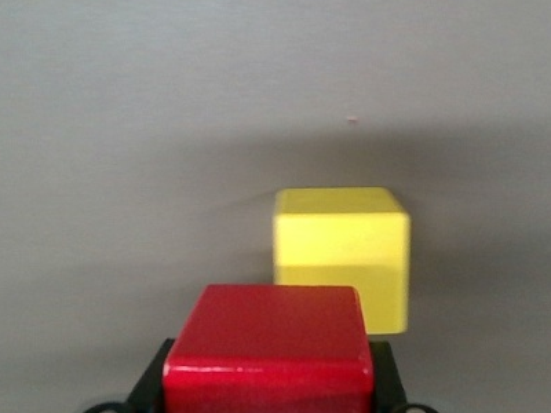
Point to a red block. (Use null if it's out of view.)

(x=266, y=390)

How far back from the lens is the yellow block (cm)? (Use null if it's out of view.)

~20.2 centimeters

Quick one: depth of the spot at pixel (x=165, y=406) (cm)?

~13.6 centimeters

